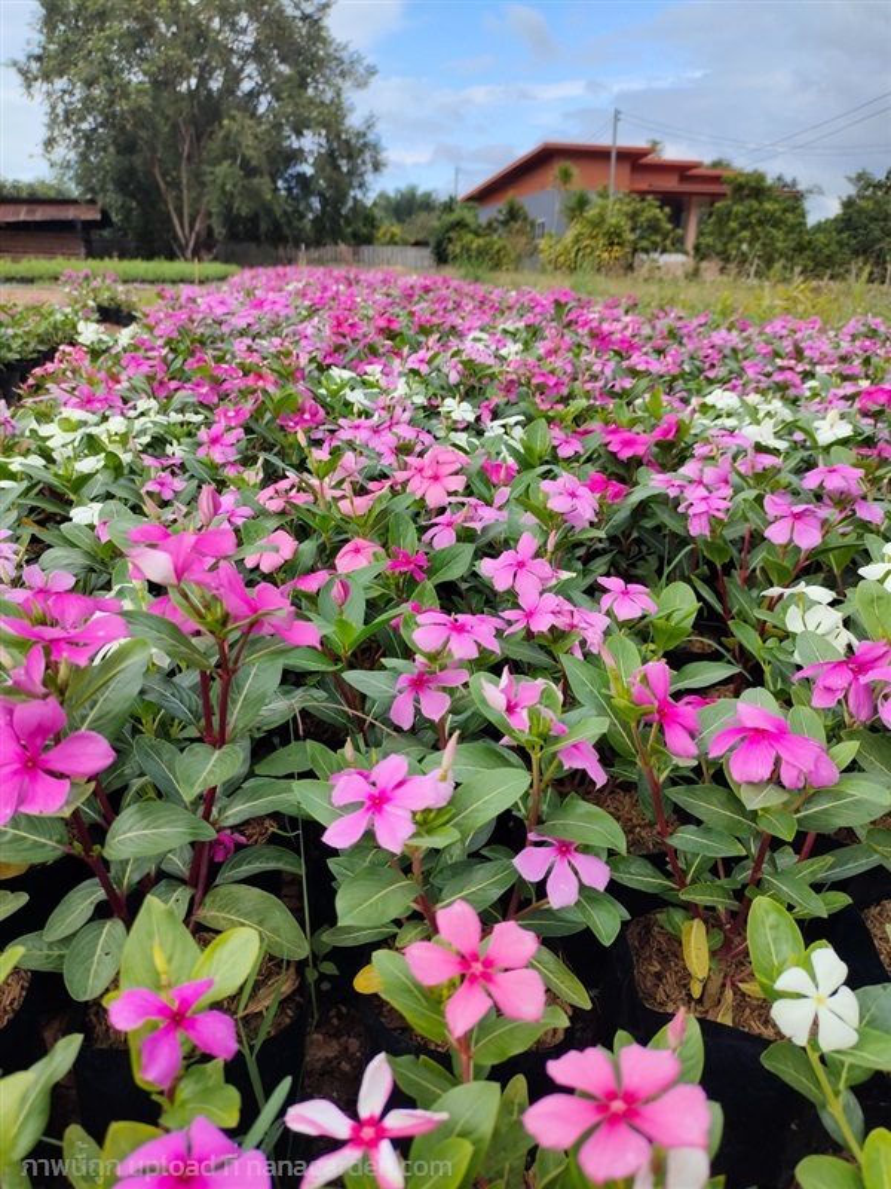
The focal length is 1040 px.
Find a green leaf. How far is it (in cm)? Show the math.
Pixel: (254, 917)
Edge pixels: (207, 895), (308, 944)
Apparent size = sqrt((308 - 207)**2 + (944 - 895)**2) = 112 px
Actual size ~ 5.1 cm
Distance from the camera = focal length * actual size / apparent size = 1040 * 5.1 / 112 = 47.4 cm
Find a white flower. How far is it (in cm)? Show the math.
Pixel: (818, 1003)
Edge pixels: (811, 954), (830, 1051)
Apparent size = sqrt((830 - 811)**2 + (1051 - 954)**2) = 99 px
Actual size ~ 3.4 cm
Distance from the camera = focal length * actual size / apparent size = 1040 * 3.4 / 99 = 35.7 cm
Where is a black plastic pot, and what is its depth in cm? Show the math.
Pixel: (138, 1106)
Edge pixels: (79, 1094), (305, 1053)
Apparent size = sqrt((305 - 79)**2 + (1094 - 1053)**2) = 230 px
Actual size ~ 10.8 cm
Distance from the camera = focal length * actual size / apparent size = 1040 * 10.8 / 230 = 48.8 cm
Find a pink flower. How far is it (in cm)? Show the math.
Pixel: (480, 968)
Edge pixels: (416, 941), (544, 1006)
Apparent size = sqrt((544 - 416)**2 + (1006 - 941)**2) = 144 px
Actual size ~ 4.7 cm
Distance from the camera = focal length * actual size / apparent size = 1040 * 4.7 / 144 = 33.9 cm
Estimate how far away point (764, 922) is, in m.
0.403
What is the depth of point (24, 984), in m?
0.537
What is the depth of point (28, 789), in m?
0.367
